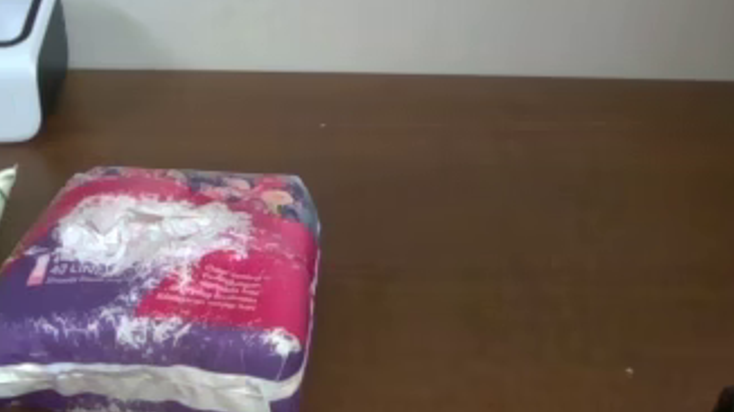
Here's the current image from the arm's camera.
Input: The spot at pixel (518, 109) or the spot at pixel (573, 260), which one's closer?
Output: the spot at pixel (573, 260)
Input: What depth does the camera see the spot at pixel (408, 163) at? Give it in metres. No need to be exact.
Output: about 0.50 m
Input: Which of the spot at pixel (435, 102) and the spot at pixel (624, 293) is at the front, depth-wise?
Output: the spot at pixel (624, 293)
